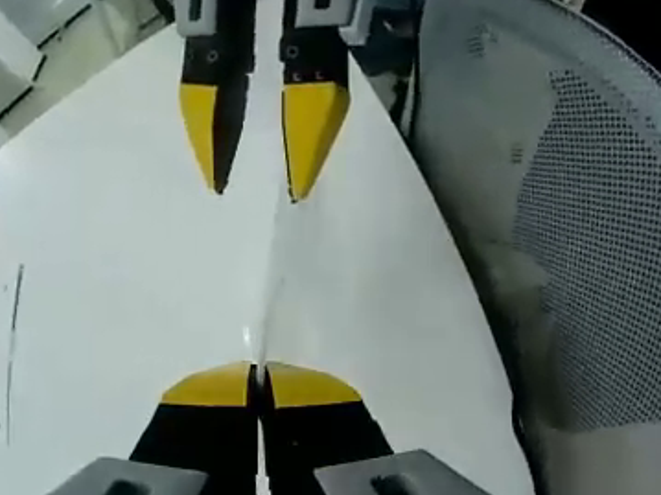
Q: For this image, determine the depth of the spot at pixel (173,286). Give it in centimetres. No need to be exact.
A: 38 cm.
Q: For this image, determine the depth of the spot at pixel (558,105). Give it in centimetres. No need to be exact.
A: 21 cm.
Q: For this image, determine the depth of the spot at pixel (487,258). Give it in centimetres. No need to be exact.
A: 30 cm.
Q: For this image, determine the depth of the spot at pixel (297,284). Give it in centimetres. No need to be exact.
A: 34 cm.
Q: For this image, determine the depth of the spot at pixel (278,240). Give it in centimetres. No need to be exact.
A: 36 cm.
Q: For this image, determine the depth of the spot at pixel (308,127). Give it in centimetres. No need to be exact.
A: 16 cm.
